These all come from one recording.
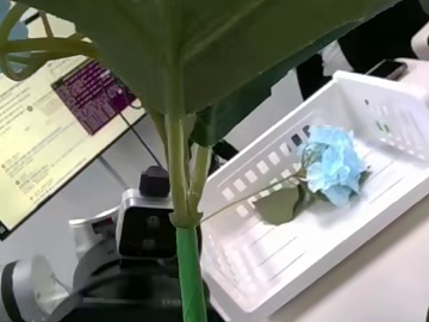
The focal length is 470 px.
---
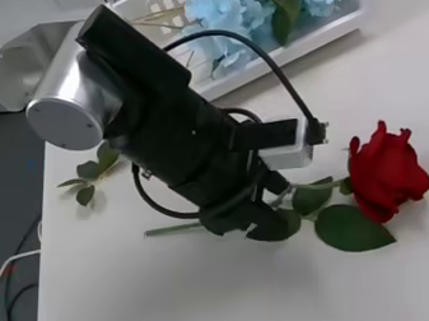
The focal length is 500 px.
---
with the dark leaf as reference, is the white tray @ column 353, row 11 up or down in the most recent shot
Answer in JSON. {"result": "up"}
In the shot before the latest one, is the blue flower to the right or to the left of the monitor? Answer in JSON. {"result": "right"}
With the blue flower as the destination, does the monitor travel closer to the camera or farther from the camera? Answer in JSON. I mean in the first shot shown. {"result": "closer"}
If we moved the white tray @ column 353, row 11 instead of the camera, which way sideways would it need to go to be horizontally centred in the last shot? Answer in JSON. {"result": "left"}
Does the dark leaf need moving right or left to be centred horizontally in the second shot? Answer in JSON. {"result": "left"}
